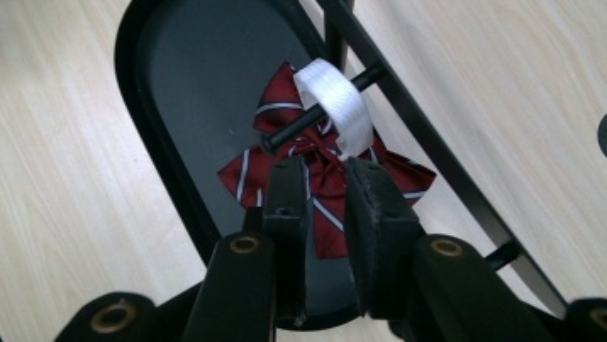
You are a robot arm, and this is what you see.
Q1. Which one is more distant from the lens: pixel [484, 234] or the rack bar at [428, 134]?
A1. pixel [484, 234]

